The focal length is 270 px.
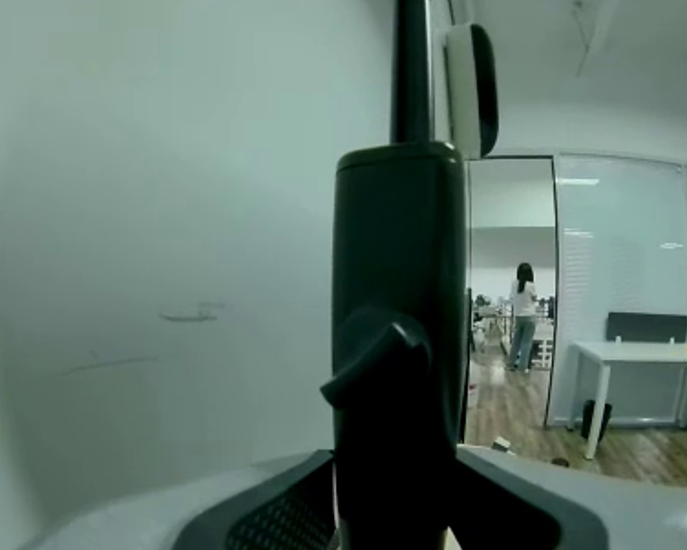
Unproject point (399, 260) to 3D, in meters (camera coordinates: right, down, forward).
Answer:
(0.015, -0.004, 0.073)

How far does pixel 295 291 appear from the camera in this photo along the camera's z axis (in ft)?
2.693

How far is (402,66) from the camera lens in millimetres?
94

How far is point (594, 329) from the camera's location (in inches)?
62.14

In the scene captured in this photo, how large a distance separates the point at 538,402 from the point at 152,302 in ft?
9.550

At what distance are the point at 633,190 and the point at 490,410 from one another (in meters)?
2.296

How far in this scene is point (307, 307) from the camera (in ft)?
2.861

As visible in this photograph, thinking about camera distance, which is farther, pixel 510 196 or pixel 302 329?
pixel 510 196

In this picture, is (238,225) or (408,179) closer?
(408,179)

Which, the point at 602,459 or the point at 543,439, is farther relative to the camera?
the point at 543,439

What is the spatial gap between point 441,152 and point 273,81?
0.848m

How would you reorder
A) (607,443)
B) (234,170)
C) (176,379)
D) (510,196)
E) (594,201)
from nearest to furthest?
1. (176,379)
2. (234,170)
3. (607,443)
4. (594,201)
5. (510,196)

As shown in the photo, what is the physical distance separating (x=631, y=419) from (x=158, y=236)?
9.764ft

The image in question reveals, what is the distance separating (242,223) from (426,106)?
627mm

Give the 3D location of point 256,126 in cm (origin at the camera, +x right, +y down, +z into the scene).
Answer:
(-22.6, -37.8, 68.0)

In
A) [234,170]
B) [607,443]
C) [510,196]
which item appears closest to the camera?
[234,170]

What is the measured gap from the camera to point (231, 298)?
0.622 m

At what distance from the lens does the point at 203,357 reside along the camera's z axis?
547 mm

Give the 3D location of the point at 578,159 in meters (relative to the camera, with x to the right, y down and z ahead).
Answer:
(1.872, -1.044, 1.745)

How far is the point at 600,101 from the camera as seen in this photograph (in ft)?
5.433

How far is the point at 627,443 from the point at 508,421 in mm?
986

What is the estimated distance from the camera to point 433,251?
70 mm

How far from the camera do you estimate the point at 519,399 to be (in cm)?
215.4
